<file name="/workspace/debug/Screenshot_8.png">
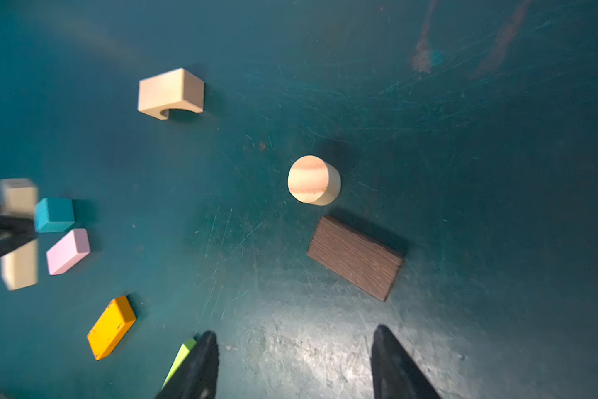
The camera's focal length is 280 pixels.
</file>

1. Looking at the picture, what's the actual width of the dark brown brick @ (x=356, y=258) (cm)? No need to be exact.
3 cm
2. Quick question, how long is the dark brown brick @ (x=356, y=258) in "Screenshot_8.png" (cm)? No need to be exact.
6 cm
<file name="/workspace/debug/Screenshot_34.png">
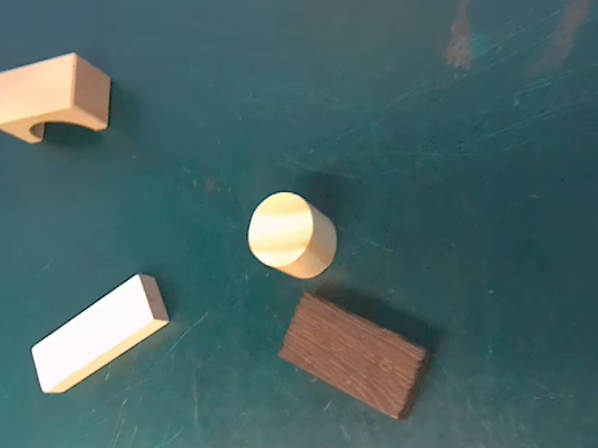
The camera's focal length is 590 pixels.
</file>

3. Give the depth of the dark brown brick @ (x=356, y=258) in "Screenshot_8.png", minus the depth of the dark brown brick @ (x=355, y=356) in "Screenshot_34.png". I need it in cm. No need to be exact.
-6 cm
